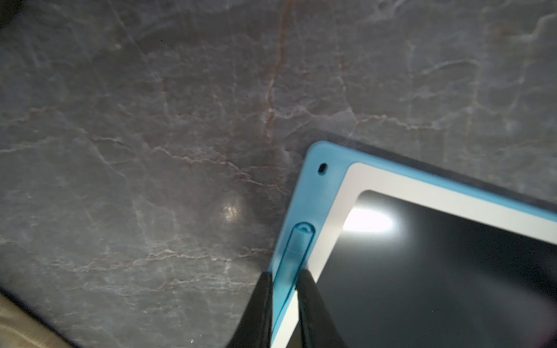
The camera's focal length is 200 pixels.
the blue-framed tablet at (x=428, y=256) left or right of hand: right
